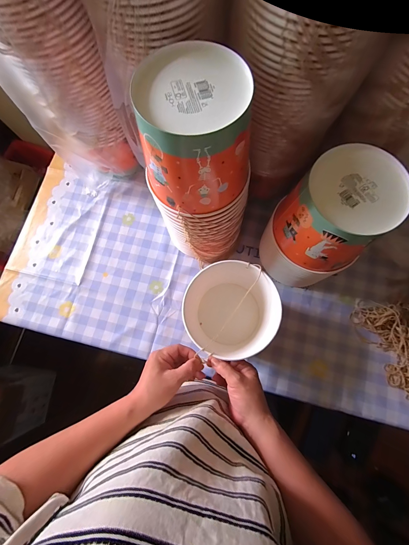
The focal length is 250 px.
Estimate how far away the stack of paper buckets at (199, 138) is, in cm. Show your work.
Edge pixels: (202, 41), (202, 264)
Physical size ≈ 38.1 cm
Size in the image = 264 - 41 = 223 px
Distance = focal length × physical size / size in the image = 250 × 38.1 / 223 = 42.7 cm
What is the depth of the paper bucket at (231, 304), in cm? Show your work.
Edge pixels: (231, 259), (231, 361)
Physical size ≈ 19.4 cm
Size in the image = 361 - 259 = 102 px
Distance = focal length × physical size / size in the image = 250 × 19.4 / 102 = 47.5 cm
